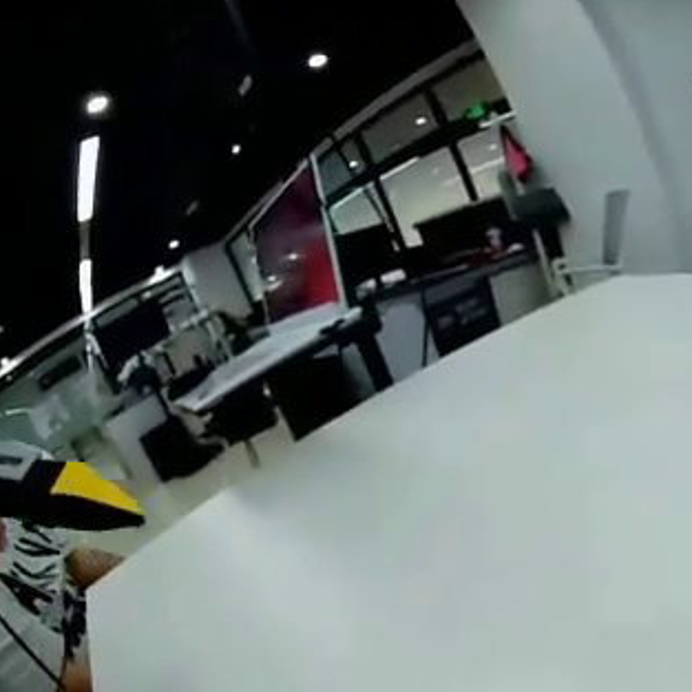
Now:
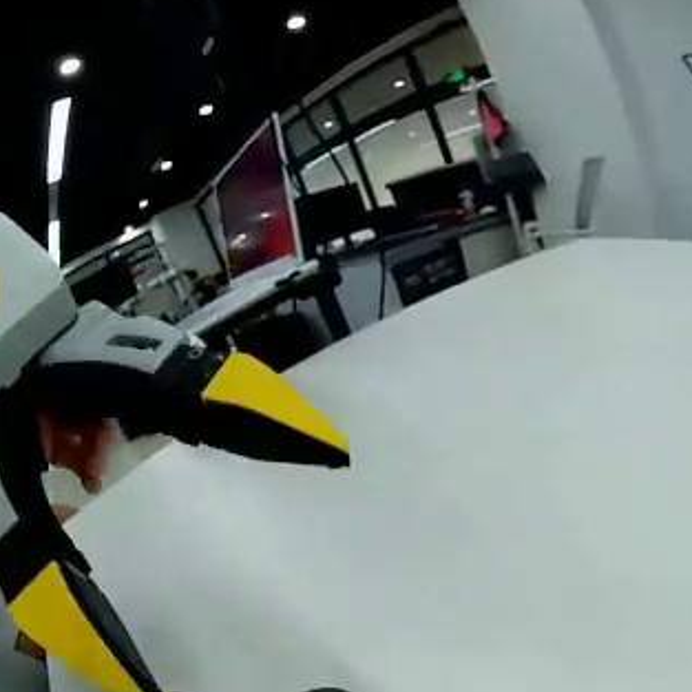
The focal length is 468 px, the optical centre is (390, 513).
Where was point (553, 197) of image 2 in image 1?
[579, 233]
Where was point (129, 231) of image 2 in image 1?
[159, 271]
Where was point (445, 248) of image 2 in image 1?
[476, 288]
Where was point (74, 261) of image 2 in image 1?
[105, 301]
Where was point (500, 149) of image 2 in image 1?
[525, 185]
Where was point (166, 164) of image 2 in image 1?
[194, 205]
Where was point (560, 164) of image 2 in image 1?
[584, 198]
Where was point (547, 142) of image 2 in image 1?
[569, 176]
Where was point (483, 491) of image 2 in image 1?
[535, 552]
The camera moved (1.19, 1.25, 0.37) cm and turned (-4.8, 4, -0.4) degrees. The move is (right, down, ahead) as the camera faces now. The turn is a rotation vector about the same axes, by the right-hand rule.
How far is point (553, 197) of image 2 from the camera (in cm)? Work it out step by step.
Match in image 1: (579, 233)
Lens distortion: too large to triangulate
Estimated depth ≈ 165.0 cm
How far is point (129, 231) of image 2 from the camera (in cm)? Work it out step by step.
Match in image 1: (159, 271)
Lens distortion: too large to triangulate
Estimated depth ≈ 328.1 cm
